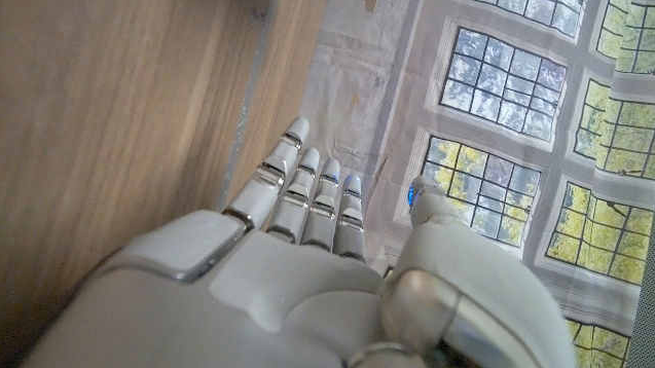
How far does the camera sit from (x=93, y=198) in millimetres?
110

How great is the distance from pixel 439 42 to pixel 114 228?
0.607 m

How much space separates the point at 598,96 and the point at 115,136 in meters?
0.861

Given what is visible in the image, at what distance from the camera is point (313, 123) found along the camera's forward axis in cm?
51.0

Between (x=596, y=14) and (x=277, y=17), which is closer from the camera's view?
(x=277, y=17)

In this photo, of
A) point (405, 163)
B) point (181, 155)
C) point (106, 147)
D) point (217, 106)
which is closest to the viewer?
point (106, 147)

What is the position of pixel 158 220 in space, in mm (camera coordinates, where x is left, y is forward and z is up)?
(114, 156, -23)

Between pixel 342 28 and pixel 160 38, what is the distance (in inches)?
18.97

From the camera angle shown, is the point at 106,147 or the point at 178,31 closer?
the point at 106,147

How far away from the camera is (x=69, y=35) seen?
0.089m

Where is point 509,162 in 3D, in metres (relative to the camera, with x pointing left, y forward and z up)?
(-0.402, 0.499, 0.042)

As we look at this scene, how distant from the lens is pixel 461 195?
48.9 centimetres

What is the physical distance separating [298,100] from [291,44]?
0.131 meters

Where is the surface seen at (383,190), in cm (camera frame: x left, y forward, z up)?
(-12.0, 48.9, -1.4)

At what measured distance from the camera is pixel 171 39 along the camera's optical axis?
0.134 metres

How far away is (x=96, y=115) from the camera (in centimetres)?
10.3

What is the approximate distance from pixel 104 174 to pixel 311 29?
44.2 cm

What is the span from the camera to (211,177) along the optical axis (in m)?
0.210

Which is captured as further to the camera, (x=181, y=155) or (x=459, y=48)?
(x=459, y=48)

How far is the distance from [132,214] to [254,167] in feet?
0.617

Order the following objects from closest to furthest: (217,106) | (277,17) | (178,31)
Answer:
(178,31), (217,106), (277,17)

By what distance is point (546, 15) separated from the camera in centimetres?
51.4

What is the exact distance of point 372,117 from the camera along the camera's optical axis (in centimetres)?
50.1
